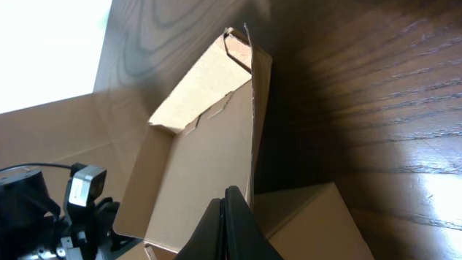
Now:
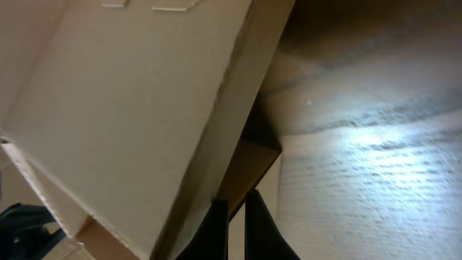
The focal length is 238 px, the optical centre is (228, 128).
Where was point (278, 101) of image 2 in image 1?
[386, 181]
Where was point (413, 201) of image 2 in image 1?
out of view
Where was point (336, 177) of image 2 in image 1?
out of view
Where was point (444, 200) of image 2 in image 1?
out of view
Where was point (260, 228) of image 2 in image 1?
on the gripper
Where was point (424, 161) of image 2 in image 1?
out of view
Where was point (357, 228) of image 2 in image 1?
out of view
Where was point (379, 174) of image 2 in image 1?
out of view
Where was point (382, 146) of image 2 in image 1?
out of view
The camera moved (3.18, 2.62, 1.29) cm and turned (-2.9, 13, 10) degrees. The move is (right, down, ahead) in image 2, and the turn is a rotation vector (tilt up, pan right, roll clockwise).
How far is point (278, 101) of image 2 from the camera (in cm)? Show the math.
In image 1: (386, 181)
Lens distortion: small
Corrected for the turn = (386, 181) rotated by (2.9, -13, -10) degrees = (322, 143)
Parallax in x = 322 - 278 = 44 px
Pixels from centre = 322 - 228 = 94 px
Depth = (focal length * move right - pixels from centre * move ahead) / parallax = (238 * 3.18 - 94 * 1.29) / 44 = (756.84 - 121.26) / 44 = 635.58 / 44 = 14.4 cm
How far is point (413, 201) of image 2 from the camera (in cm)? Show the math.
In image 1: out of view, so can't triangulate
Depth by eye ~ 12.3 cm
